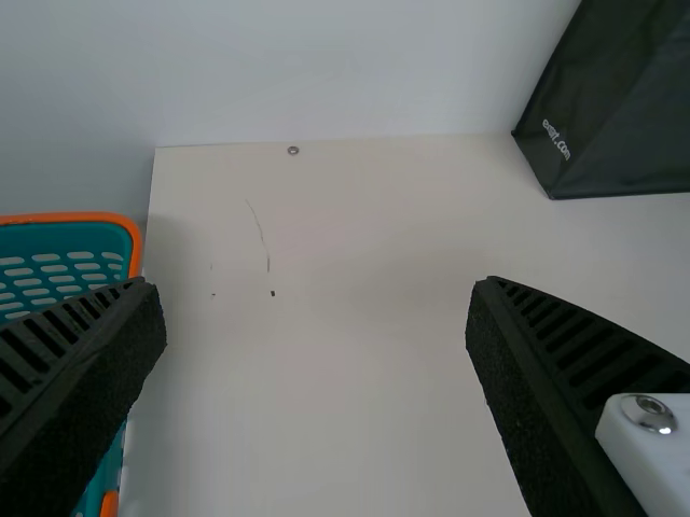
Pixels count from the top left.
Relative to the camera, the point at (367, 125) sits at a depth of 0.550m.
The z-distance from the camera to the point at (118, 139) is 0.499m.
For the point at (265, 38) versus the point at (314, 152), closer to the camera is the point at (265, 38).
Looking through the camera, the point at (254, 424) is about 0.351m away.
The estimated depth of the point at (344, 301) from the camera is 0.423m.
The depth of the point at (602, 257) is 0.485m.
